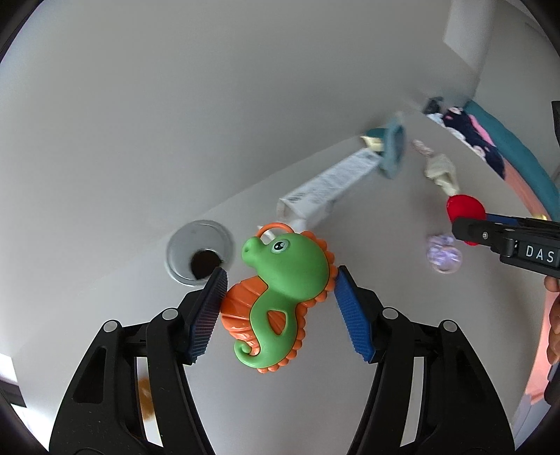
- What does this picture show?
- A black two-fingered gripper is at a green and orange toy above a grey surface with various small objects, while another black gripper at the right is at a red object.
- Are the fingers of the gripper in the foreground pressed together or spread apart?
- They are spread apart.
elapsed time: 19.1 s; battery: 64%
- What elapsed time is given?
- 19.1 s
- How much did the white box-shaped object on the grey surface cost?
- The photo can't show that.
- Please tell me the depth of the surface at [301, 384] as seen from the camera. No need to be exact.
- Maybe 13 cm.
